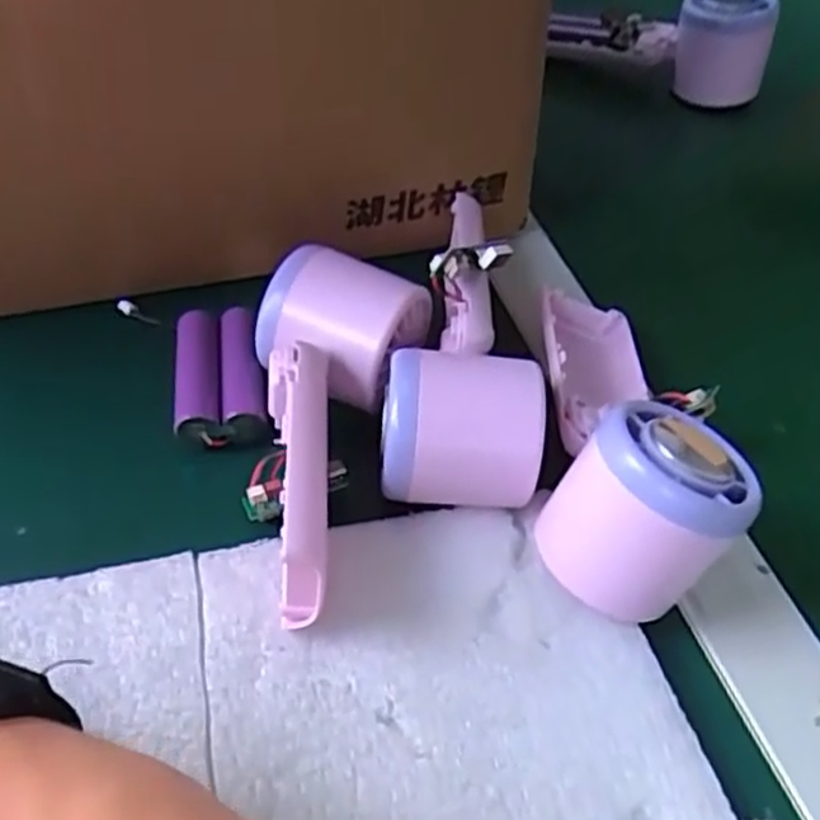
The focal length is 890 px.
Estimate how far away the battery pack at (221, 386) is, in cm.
36.6
